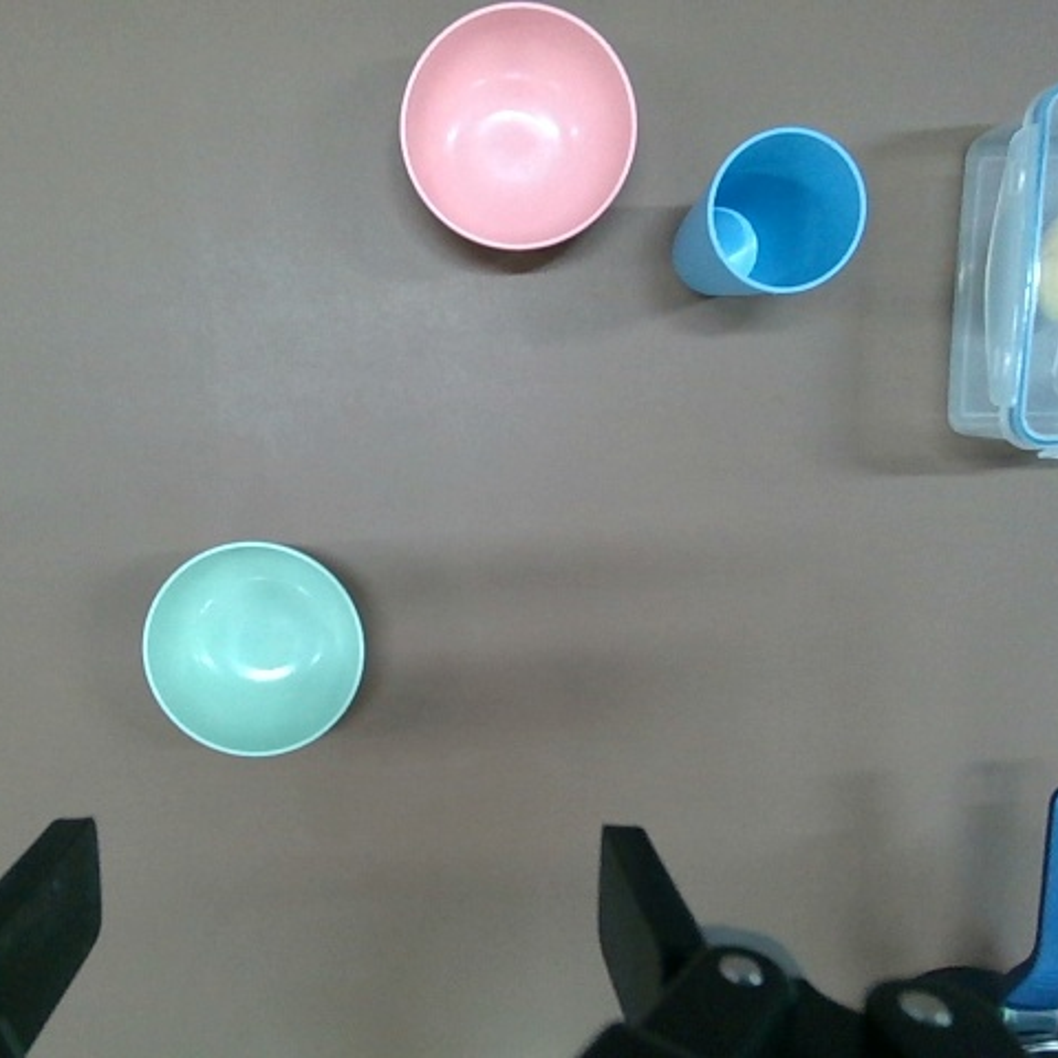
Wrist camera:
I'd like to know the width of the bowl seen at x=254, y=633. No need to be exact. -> About 0.14 meters, judging by the image.
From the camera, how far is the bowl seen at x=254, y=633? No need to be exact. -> It's roughly 0.57 meters from the lens.
